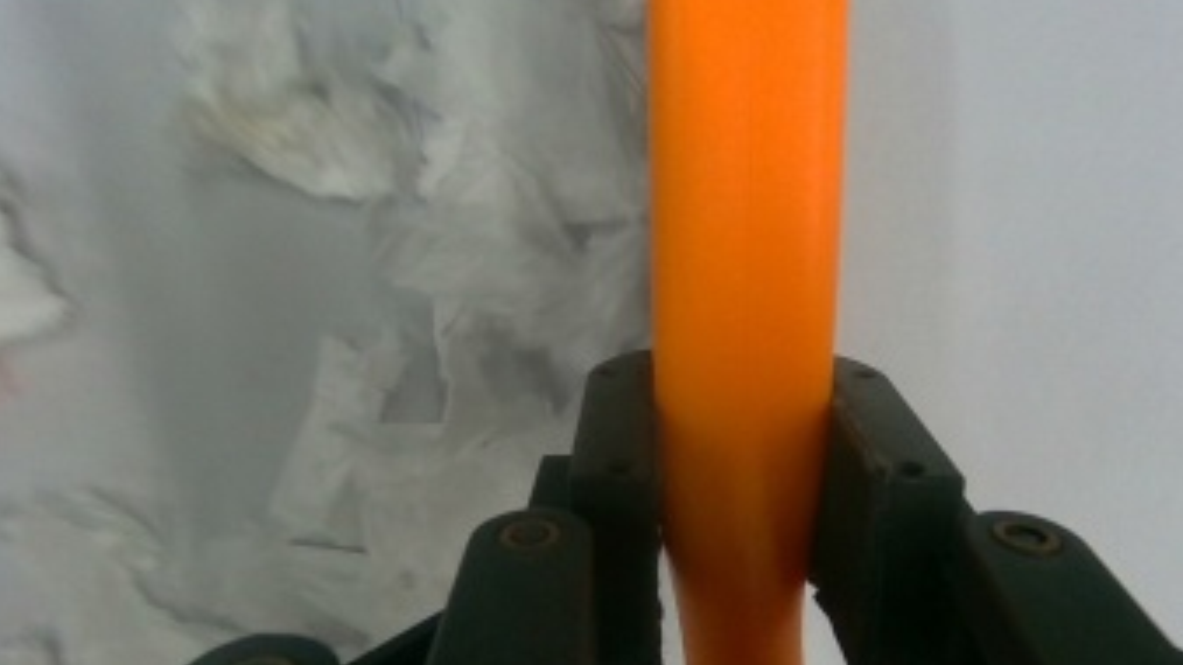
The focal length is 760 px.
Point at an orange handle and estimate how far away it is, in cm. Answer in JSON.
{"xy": [743, 8], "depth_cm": 7.7}
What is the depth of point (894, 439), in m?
0.083
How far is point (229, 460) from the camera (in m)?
0.155
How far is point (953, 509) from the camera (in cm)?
7.6
